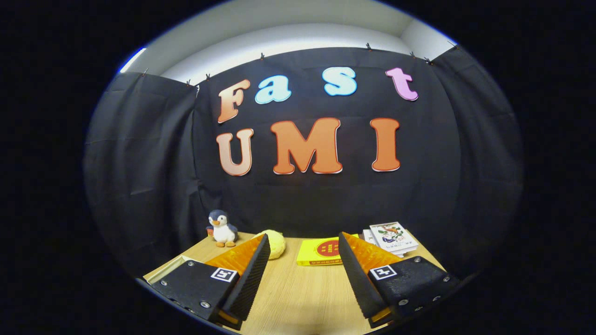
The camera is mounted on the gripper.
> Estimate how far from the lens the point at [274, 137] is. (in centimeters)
Roughly 78.0 centimeters from the viewpoint.
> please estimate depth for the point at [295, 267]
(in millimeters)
Estimated at 470 millimeters.
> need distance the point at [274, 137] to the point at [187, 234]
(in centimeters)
I'd say 104.1 centimeters.
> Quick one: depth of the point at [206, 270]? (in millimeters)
Roughly 61 millimeters from the viewpoint.
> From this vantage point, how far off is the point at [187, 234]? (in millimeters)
Roughly 820 millimeters from the viewpoint.
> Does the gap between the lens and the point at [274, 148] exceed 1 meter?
Nope
